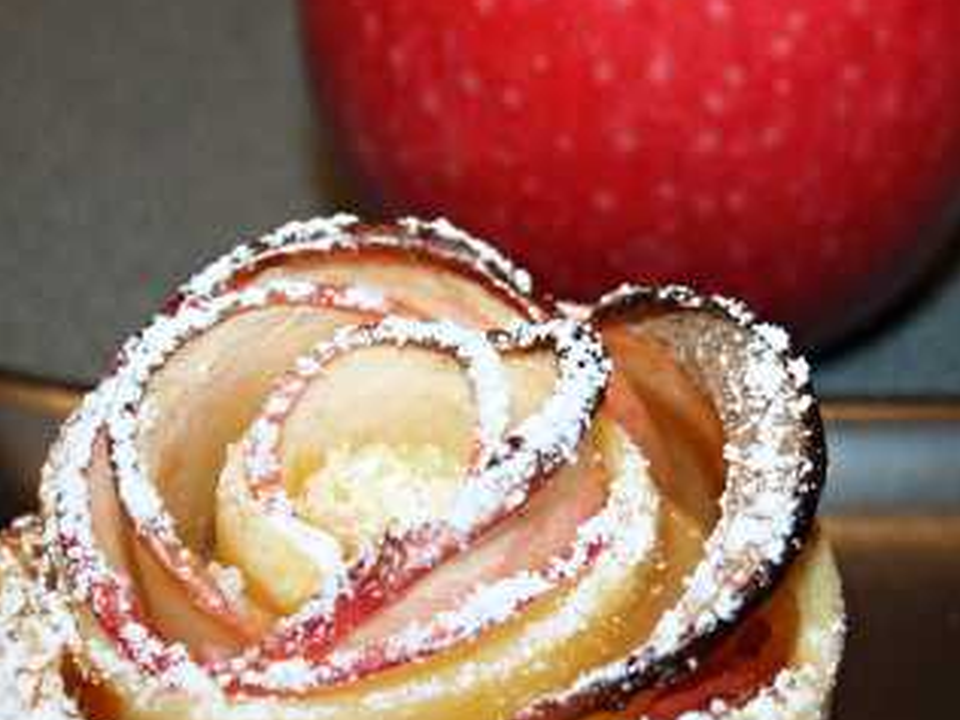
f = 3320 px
For the log: distance between the pastry spiral center @ [378, 490] and the golden brown pastry @ [390, 636], in centimetres? A rough figure will do.
2 cm
How far from the camera would you say the golden brown pastry @ [390, 636] is, in centimetres? A rough figure will do.
27 cm
